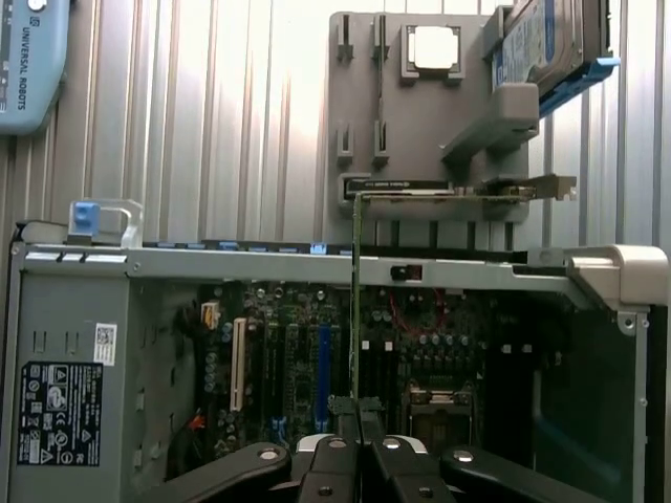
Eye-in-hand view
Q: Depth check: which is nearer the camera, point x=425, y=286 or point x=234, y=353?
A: point x=425, y=286
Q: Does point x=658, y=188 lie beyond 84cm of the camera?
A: No.
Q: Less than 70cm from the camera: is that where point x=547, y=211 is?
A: Yes.
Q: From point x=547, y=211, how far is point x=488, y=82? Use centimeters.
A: 14.9
